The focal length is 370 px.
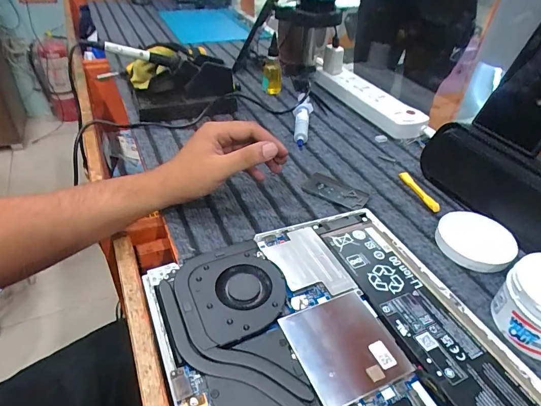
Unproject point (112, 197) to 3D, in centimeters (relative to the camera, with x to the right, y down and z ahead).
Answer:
(-15.8, -0.6, 36.6)

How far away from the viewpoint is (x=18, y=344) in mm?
1119

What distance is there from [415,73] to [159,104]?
616 mm

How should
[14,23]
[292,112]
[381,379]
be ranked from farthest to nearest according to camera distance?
1. [14,23]
2. [292,112]
3. [381,379]

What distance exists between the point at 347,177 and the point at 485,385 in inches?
11.40

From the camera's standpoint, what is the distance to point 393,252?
0.367 meters

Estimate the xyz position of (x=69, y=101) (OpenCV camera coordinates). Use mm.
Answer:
(-1134, -572, 2074)

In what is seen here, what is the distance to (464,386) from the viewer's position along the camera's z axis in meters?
0.266

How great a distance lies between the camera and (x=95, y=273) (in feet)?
3.997

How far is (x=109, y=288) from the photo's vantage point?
1203 mm

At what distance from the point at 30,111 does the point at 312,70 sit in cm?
211.5

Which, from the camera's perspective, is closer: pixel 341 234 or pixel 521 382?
pixel 521 382

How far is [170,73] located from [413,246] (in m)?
0.459

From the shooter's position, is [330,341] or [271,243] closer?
[330,341]

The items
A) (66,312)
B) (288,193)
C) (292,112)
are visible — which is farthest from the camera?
(66,312)

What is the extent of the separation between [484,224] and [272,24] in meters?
0.641

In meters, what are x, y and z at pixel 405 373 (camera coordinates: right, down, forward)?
(0.099, 0.125, 0.270)

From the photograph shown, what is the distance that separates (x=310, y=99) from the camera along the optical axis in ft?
2.120

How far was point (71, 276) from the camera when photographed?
123.6cm

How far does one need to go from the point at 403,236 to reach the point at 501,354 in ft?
0.503

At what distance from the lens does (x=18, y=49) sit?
6.497 feet

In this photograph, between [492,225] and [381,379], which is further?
[492,225]

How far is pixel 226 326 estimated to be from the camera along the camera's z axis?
29.1cm
